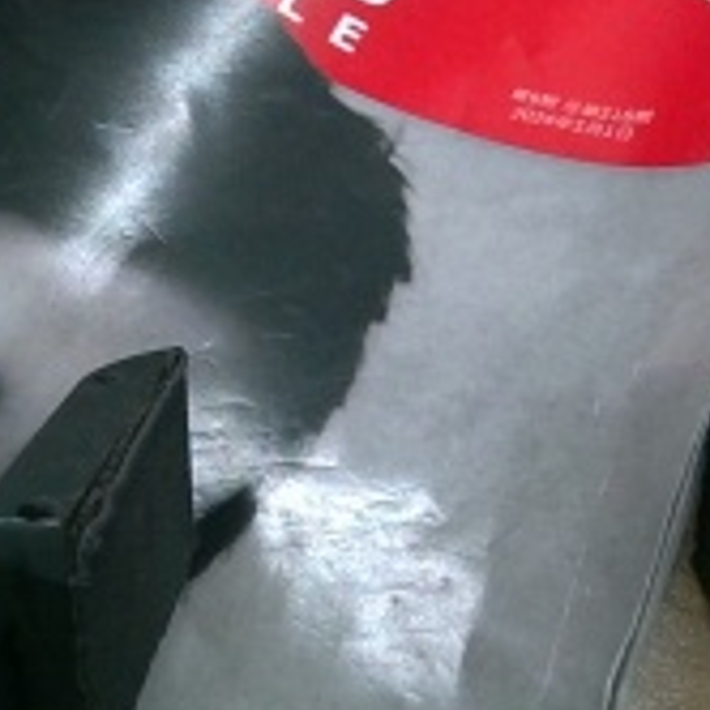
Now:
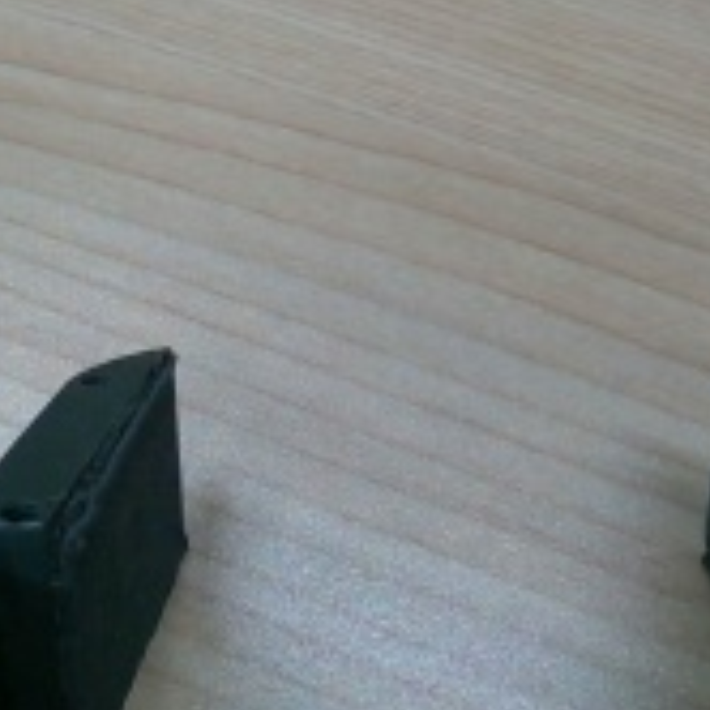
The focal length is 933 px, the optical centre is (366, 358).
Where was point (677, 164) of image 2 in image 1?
out of view
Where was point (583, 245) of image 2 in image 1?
out of view
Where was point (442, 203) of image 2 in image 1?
out of view
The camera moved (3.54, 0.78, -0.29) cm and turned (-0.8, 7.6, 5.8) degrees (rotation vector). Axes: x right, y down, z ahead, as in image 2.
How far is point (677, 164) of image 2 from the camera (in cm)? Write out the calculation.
Match in image 1: out of view, so can't triangulate
Estimated depth ≈ 13.5 cm
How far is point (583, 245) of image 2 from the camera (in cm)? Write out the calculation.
Match in image 1: out of view, so can't triangulate
Estimated depth ≈ 12.8 cm
